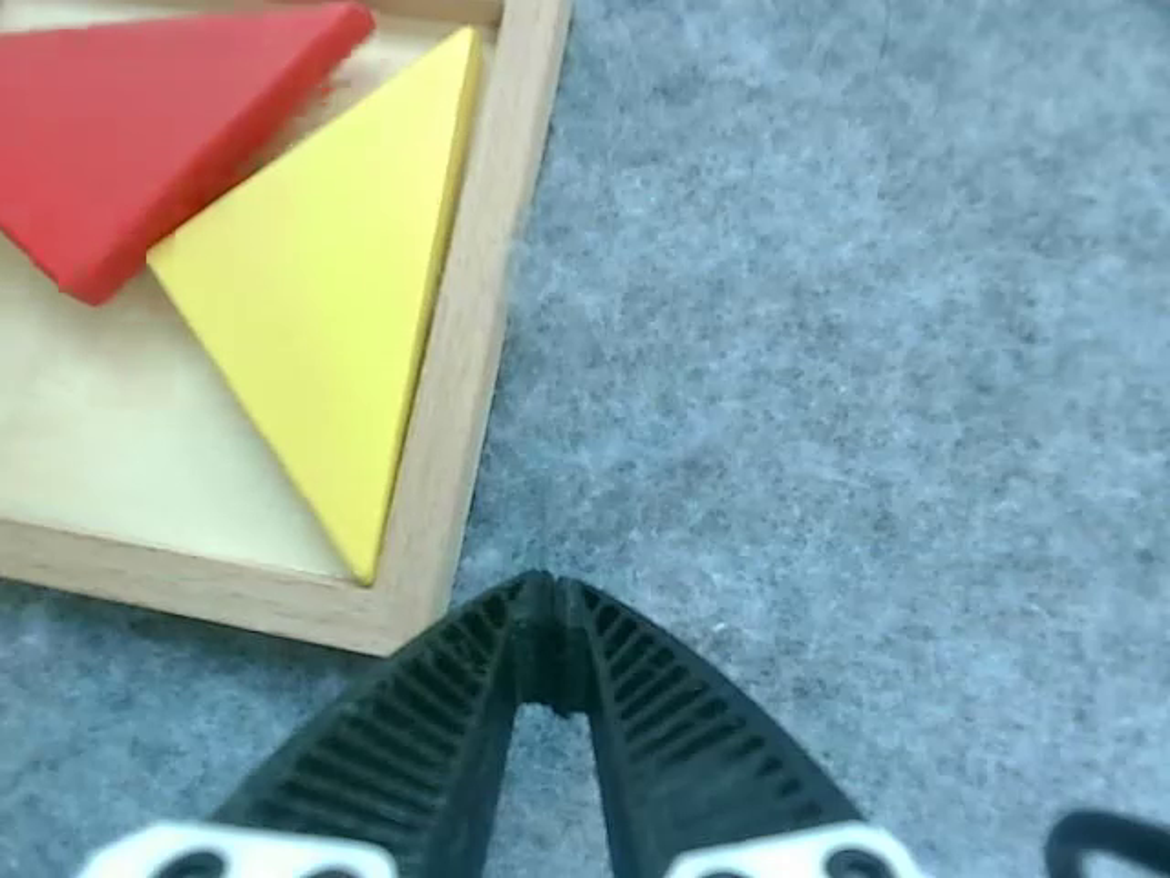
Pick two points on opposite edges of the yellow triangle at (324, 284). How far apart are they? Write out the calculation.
Real size ≈ 4.7 cm
Opposite edges: (157, 247), (428, 307)
Size in the image = √((428 − 157)² + (307 − 247)²) = 278 px
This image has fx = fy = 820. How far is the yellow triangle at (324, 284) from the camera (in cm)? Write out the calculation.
Depth = focal length × real size / size in the image = 820 × 4.7 / 278 = 13.9 cm
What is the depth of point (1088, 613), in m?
0.132
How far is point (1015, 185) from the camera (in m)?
0.141
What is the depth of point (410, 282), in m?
0.134
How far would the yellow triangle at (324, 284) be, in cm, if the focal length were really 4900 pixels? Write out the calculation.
Depth = focal length × real size / size in the image = 4900 × 4.7 / 278 = 82.8 cm
